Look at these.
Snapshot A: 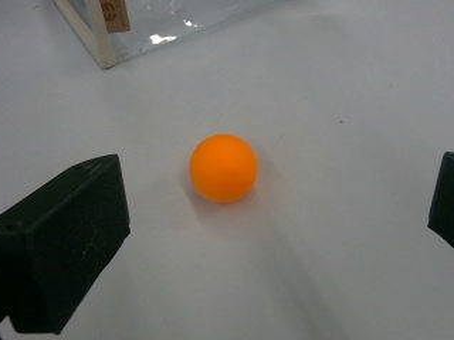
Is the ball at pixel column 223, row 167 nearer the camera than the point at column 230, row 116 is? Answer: Yes.
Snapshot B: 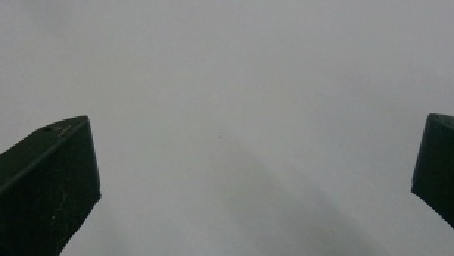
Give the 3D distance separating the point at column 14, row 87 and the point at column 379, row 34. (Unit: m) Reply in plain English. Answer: About 0.245 metres.
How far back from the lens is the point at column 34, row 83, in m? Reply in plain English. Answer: Looks like 0.223 metres.
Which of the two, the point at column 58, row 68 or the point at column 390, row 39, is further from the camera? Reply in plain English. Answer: Looks like the point at column 58, row 68.
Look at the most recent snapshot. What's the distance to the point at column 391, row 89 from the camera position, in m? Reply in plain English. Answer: I'd say 0.170 metres.
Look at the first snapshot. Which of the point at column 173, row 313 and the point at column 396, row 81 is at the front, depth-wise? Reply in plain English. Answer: The point at column 173, row 313, I think.
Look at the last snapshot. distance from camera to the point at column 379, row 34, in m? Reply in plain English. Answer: Depth: 0.194 metres.
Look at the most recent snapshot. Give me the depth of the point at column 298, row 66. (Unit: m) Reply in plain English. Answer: Somewhere near 0.191 metres.
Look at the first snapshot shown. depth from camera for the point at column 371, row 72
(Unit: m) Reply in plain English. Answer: 0.247 metres.
